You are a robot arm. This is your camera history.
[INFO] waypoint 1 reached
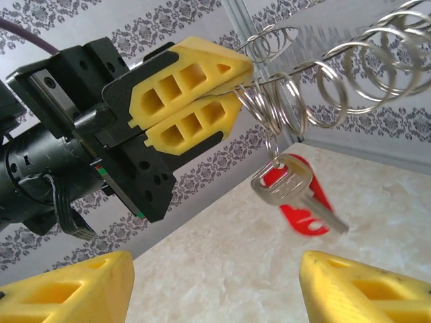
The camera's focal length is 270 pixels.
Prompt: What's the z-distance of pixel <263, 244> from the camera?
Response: Around 526 millimetres.

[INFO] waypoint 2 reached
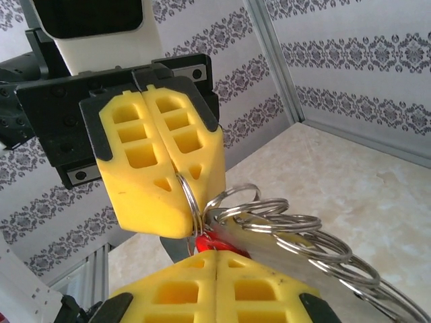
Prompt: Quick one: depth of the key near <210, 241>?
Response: Around 99 millimetres.

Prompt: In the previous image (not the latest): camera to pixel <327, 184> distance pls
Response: Around 577 millimetres.

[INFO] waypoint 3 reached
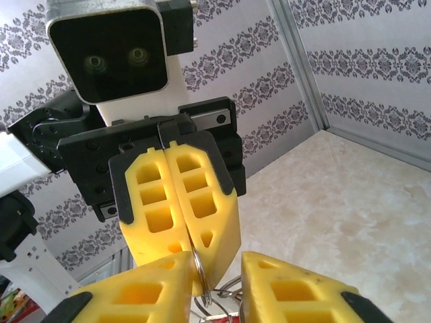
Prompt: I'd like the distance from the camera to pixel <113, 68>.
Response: Around 120 millimetres.

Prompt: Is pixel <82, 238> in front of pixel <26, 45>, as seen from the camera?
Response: No.

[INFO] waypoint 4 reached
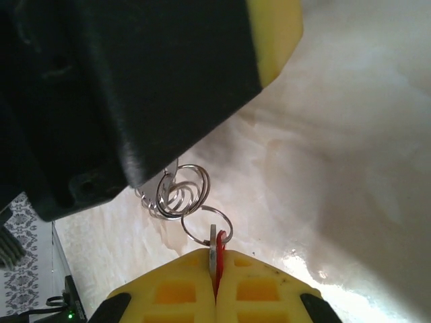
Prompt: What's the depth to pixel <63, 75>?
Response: Around 54 millimetres.

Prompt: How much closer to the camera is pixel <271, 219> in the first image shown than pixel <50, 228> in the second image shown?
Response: 161 millimetres.

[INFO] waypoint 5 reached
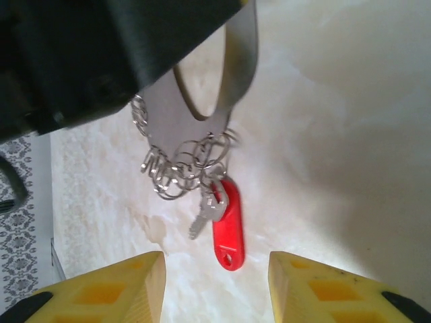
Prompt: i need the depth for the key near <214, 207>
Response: Around 149 millimetres.

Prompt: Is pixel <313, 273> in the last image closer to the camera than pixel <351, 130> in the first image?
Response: Yes.

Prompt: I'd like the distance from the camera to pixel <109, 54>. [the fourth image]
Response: Around 49 millimetres.

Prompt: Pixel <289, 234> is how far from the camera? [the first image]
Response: Around 515 millimetres.

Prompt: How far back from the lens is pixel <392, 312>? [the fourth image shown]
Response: Around 86 millimetres.

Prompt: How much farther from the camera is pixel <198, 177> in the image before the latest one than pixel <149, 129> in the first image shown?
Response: 38 millimetres.

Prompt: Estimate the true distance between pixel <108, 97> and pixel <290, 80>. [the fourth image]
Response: Around 83 millimetres.

